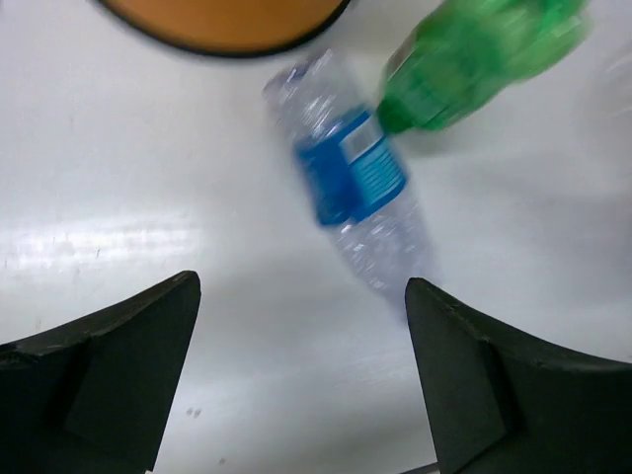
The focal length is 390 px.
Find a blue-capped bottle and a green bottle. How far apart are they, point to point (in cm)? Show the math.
Blue-capped bottle: at (362, 197), depth ~ 25.7 cm
Green bottle: at (475, 46), depth ~ 18.7 cm
Gap across the image ~ 8.1 cm
Depth gap = 25.7 - 18.7 = 7.0 cm
Distance = sqrt(gap across the image**2 + depth gap**2) = sqrt(8.1**2 + 7.0**2) = 10.7 cm
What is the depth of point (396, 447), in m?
0.298
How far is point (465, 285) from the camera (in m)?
0.319
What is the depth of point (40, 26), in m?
0.251
